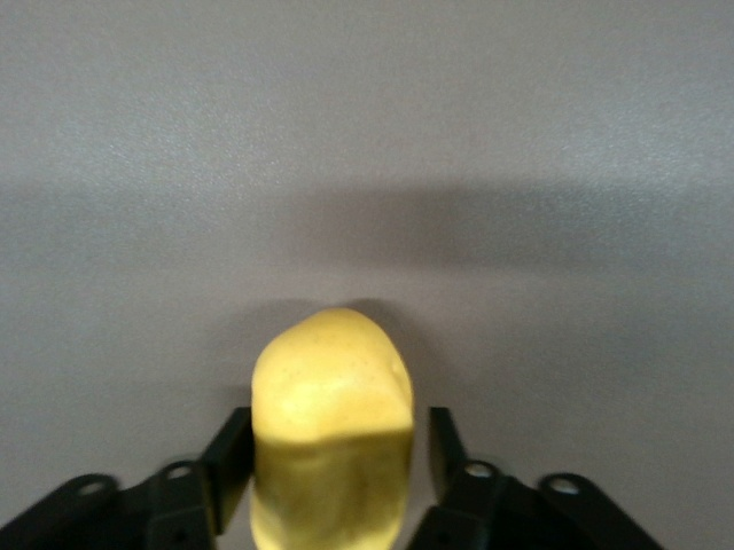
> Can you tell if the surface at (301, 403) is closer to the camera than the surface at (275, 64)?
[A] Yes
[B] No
[A]
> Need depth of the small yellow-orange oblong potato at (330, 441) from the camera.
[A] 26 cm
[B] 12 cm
[B]
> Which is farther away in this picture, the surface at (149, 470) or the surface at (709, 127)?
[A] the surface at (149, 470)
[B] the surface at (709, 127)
[A]
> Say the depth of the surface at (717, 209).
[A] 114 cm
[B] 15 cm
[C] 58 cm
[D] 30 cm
[B]
